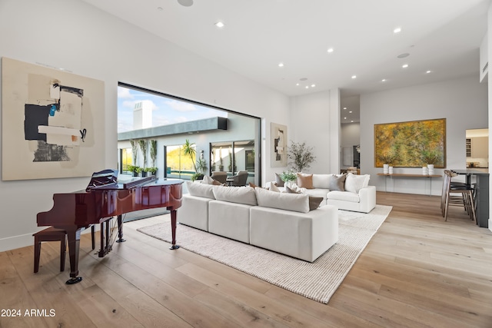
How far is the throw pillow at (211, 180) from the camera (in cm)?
430.5
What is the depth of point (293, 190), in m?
3.533
